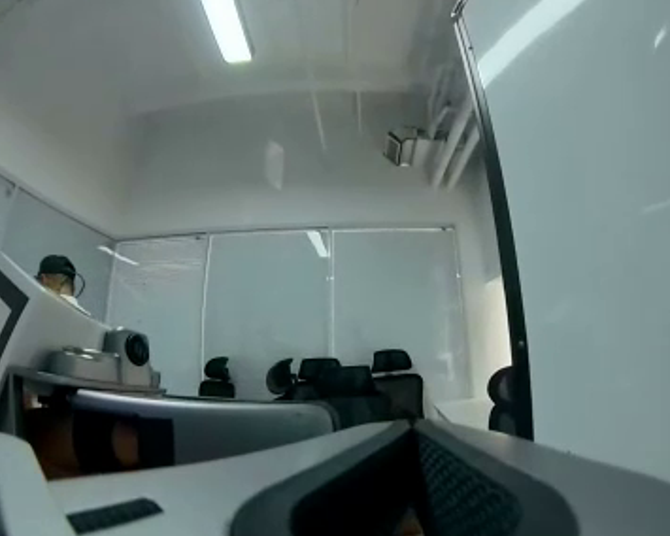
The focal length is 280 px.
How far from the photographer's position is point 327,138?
9.394 ft

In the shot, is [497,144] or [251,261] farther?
[251,261]

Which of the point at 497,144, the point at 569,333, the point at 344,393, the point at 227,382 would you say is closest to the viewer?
the point at 569,333

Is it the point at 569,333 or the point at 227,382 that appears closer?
the point at 569,333

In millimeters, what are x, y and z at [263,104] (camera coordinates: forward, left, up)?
(2980, 837, 1760)

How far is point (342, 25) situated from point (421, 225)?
1.884 metres

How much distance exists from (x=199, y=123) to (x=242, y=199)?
4.017 ft

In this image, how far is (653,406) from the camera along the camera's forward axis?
0.247 ft

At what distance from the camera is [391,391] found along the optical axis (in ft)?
6.857

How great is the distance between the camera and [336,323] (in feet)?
7.955

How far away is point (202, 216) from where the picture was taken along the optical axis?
2.818 metres

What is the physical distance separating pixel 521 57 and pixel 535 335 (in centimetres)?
24.3

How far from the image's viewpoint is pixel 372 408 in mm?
1523

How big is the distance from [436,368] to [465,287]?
770 millimetres

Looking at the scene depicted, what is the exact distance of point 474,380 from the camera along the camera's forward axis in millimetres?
2133

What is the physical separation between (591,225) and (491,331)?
247.7 cm

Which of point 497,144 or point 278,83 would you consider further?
point 278,83

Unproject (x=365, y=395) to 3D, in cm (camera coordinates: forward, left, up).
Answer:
(156.9, -15.4, -74.2)

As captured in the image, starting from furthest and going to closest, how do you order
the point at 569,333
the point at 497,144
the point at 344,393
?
the point at 344,393 > the point at 497,144 > the point at 569,333

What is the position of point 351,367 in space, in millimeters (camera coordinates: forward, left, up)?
(1710, -90, -611)

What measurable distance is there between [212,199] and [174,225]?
46.5 centimetres

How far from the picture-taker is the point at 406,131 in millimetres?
2470

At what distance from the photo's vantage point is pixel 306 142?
2.872 meters
